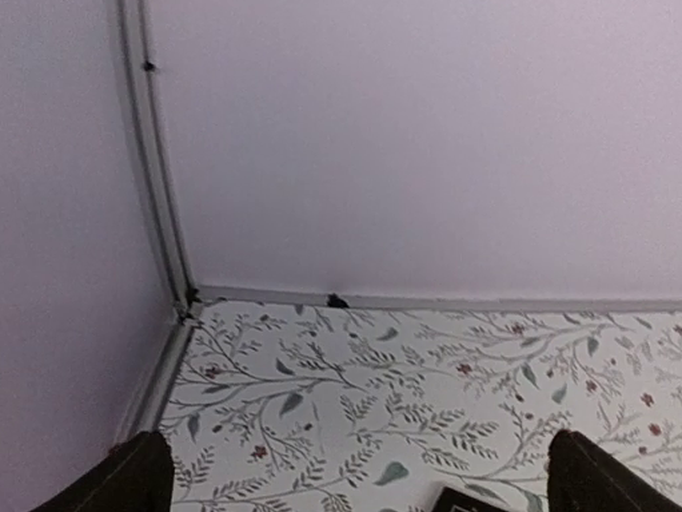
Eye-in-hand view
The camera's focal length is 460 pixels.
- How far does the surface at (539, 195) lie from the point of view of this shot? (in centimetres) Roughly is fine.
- 46 cm.
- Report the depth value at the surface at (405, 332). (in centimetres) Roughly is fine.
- 49 cm.
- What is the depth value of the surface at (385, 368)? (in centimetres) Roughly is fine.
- 46 cm.
